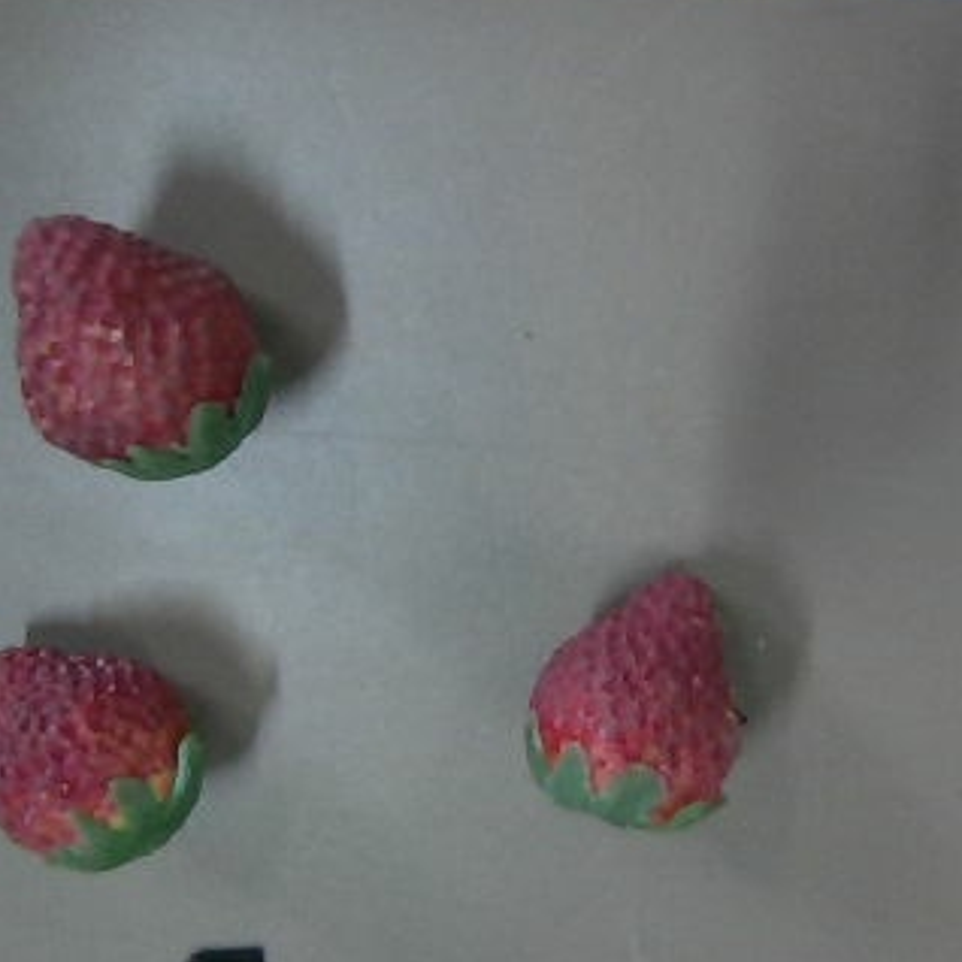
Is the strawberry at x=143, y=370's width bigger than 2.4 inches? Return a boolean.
False

